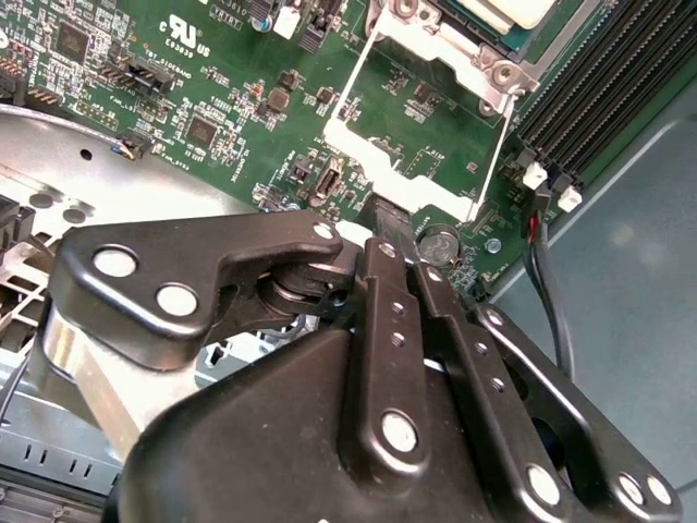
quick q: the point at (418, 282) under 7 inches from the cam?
yes

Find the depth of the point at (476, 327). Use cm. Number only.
10

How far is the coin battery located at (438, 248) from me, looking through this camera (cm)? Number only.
21

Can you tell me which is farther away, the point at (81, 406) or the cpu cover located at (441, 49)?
cpu cover located at (441, 49)

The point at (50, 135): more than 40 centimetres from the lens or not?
no

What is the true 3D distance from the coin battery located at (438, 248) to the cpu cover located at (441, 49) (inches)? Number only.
4

